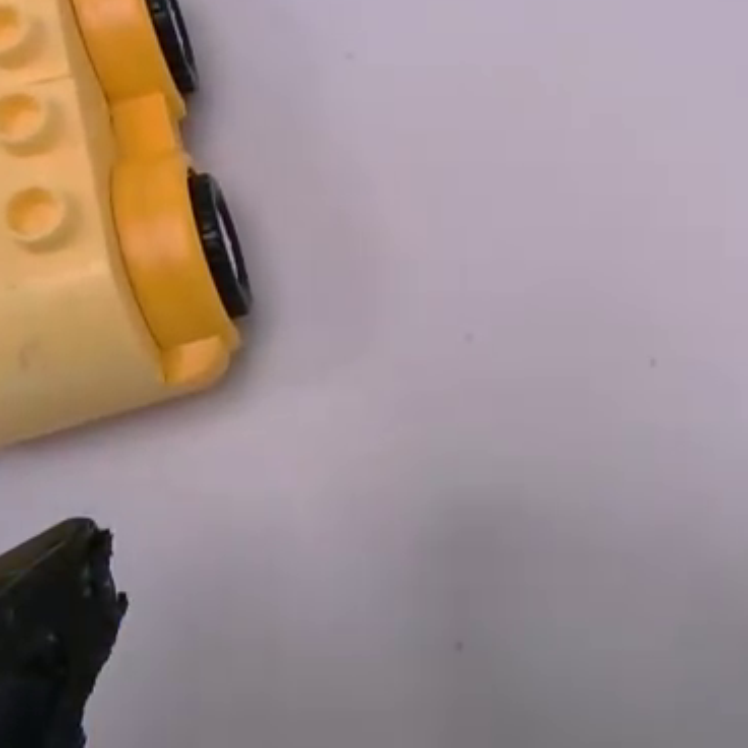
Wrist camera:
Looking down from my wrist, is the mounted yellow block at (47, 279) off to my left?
yes
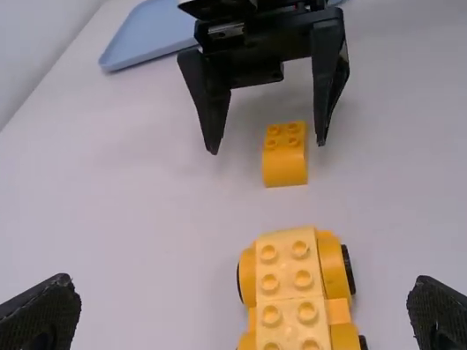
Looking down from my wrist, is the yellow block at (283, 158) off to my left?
no
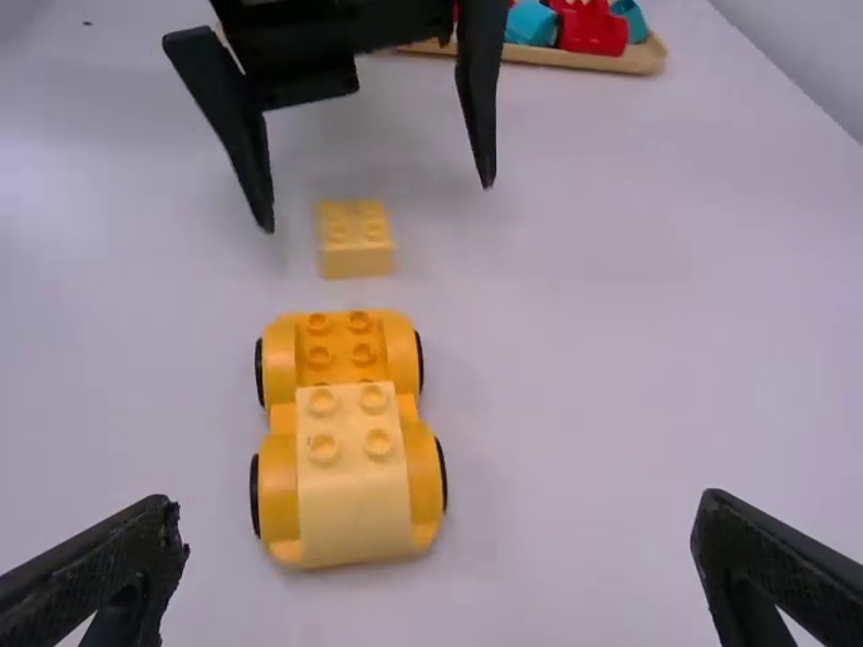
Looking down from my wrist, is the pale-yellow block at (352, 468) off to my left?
yes
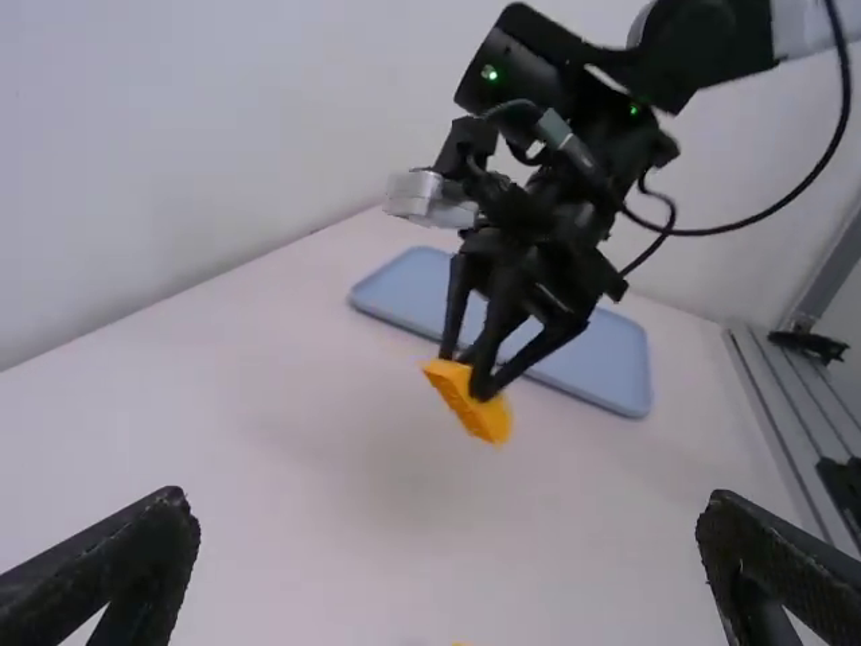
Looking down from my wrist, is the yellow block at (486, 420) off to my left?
no
